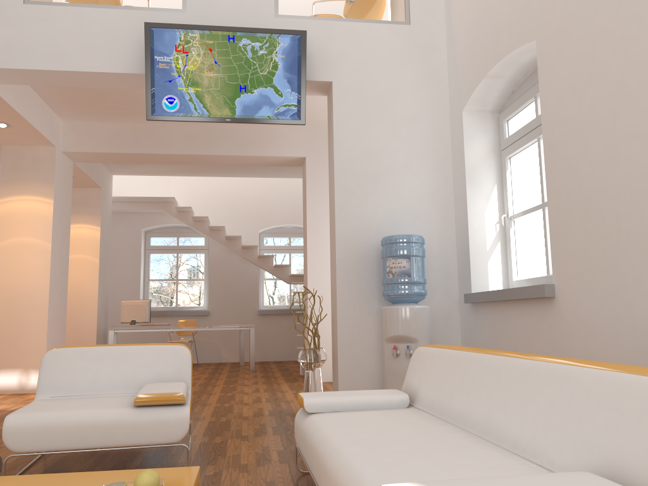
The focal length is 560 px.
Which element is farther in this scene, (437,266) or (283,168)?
(283,168)

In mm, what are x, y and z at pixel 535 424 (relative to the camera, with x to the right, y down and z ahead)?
(658, 564, 1746)

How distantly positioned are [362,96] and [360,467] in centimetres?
409

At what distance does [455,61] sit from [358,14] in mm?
1036

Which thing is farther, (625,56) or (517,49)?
(517,49)

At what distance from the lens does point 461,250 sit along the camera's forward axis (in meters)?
5.02

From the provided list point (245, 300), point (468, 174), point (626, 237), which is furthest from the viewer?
point (245, 300)

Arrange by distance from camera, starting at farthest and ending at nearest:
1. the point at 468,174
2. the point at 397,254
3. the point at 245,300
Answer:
1. the point at 245,300
2. the point at 468,174
3. the point at 397,254

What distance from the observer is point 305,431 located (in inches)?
100

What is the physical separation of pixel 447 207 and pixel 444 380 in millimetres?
2874

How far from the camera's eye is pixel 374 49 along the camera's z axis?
5.31 metres

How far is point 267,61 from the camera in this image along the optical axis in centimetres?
495

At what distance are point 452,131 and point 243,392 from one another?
11.8ft

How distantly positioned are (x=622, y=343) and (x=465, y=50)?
3045 mm

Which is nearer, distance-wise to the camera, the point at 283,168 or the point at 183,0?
the point at 183,0

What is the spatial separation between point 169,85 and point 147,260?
7.04 m

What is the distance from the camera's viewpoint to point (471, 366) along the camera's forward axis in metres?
2.32

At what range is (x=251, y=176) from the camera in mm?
10204

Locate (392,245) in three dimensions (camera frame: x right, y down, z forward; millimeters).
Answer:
(573, 24, 4680)

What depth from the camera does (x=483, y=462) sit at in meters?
1.69

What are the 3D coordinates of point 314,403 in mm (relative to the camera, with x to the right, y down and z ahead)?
(-47, 773, 2703)

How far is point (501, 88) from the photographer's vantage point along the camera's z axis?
4.73 m

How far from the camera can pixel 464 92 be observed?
497cm
